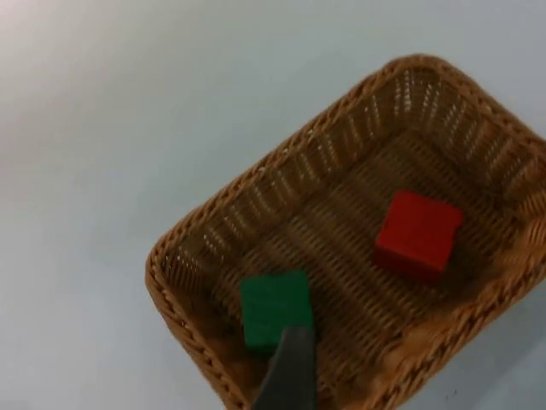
Along the viewing direction, how far away is the red cube at (x=418, y=233)? No need to be exact. Answer: Around 369 millimeters.
Is point (x=501, y=63) nearer to the point the photo was taken from than the basket at (x=281, y=163)? Answer yes or no. Answer: No.
Please give distance of the green cube at (x=275, y=309) from the basket at (x=281, y=163). No need to be exact. Answer: Around 114 millimeters.
How distant is the red cube at (x=418, y=233) from point (x=365, y=50)? No need to be exact. Answer: Around 217 millimeters.
What's the camera's distance to the green cube at (x=275, y=309)? No need to be exact. Answer: Around 360 millimeters.
Guess how far point (x=216, y=125) is from the lens. No need to be exact. Answer: Around 493 millimeters.
What depth does the camera see point (x=365, y=50) at? No need to be exact. Answer: Around 501 millimeters.
Which one is farther, camera-wise: point (x=148, y=173) or point (x=398, y=221)? Answer: Point (x=148, y=173).
